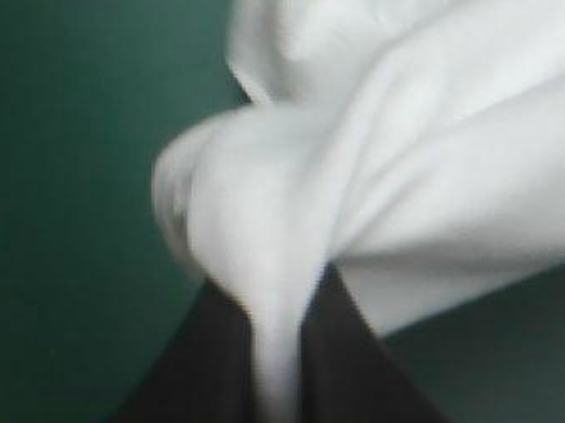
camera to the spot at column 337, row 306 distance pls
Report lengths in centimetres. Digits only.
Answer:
10.3
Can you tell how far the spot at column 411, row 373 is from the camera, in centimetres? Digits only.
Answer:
40.7
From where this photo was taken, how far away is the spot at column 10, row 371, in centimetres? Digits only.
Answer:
41.5
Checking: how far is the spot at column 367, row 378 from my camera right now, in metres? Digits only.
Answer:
0.088
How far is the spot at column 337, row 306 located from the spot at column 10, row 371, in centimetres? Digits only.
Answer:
34.7
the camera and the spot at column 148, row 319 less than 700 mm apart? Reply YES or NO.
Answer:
YES
